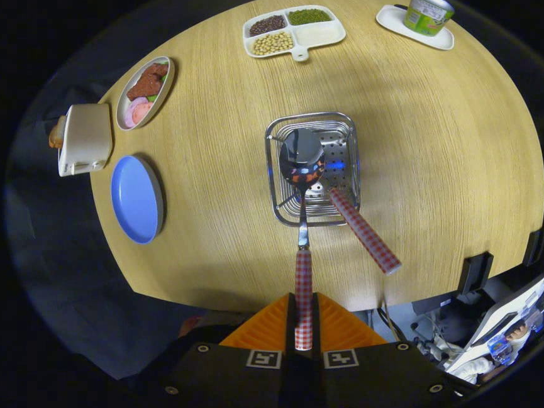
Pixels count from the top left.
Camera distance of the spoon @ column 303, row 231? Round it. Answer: 0.16 m
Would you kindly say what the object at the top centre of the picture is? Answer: It is a white divided tray with small beans or grains in some of its sections.
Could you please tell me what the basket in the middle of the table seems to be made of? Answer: It seems to be made of metal.
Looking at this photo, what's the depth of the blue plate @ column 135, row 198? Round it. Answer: 0.39 m
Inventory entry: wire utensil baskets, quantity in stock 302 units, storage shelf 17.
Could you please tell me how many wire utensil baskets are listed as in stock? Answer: The entry lists 302 units in stock.
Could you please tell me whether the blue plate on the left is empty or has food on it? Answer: The blue plate is empty.
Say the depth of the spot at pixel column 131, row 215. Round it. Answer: 0.41 m
